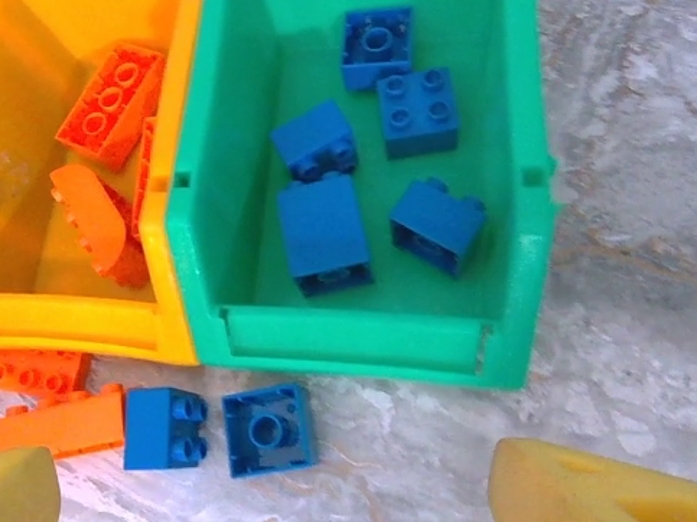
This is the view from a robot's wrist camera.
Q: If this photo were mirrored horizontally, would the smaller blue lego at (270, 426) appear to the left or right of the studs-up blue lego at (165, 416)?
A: Left
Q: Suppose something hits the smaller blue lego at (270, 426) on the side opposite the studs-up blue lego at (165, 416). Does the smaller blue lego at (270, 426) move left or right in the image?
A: Left
